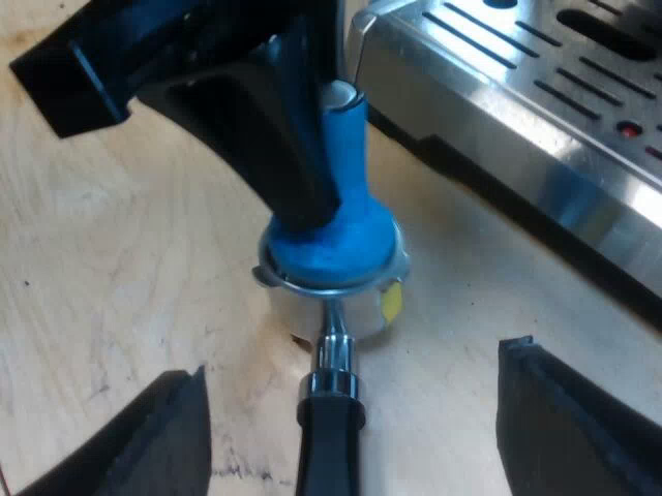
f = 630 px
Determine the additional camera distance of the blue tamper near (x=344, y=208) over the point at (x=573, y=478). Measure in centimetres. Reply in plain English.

Around 14.0 cm, I think.

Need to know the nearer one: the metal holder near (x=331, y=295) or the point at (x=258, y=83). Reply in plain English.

The point at (x=258, y=83) sits closer.

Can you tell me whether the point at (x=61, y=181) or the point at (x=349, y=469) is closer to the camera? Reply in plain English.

Going with the point at (x=349, y=469).

